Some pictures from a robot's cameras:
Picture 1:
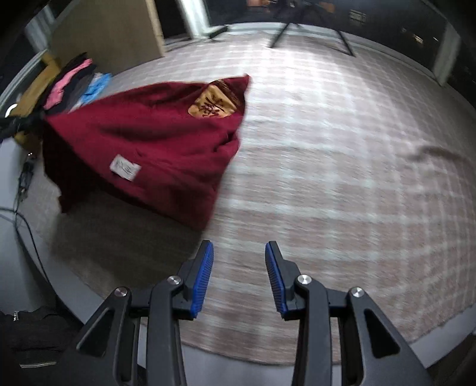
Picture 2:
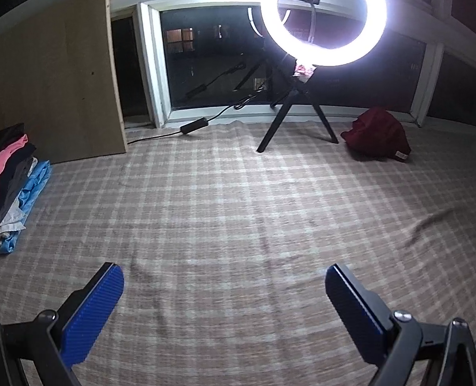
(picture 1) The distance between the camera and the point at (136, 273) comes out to 15.7 cm.
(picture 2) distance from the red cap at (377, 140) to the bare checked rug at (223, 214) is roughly 39.9 cm
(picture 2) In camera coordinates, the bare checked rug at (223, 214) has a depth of 39.8 cm.
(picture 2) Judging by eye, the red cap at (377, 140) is 49.7 cm from the camera.
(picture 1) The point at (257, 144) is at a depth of 19.1 cm.
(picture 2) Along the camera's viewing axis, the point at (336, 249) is 34.8 cm out.
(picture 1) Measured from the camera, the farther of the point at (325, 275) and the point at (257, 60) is the point at (257, 60).
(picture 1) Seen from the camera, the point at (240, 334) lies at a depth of 12.3 cm.
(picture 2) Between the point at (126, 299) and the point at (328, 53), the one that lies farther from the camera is the point at (328, 53).
